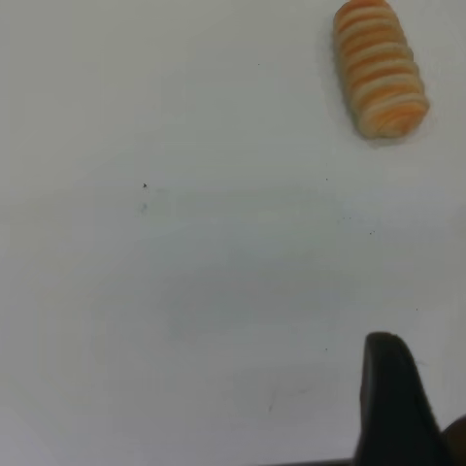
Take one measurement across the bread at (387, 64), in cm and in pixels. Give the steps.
Physical span ~ 6.2 cm
Edges: (343, 78), (412, 57)
Span in pixels = sqrt((412 - 343)**2 + (78 - 57)**2) = 72 px
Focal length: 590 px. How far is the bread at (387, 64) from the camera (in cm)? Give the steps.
Distance = focal length * physical span / span in pixels = 590 * 6.2 / 72 = 50.8 cm
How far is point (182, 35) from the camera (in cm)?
58.7
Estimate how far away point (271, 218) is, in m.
0.49
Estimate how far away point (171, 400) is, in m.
0.43
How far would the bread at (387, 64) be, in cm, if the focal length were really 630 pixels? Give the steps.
Distance = focal length * physical span / span in pixels = 630 * 6.2 / 72 = 54.2 cm
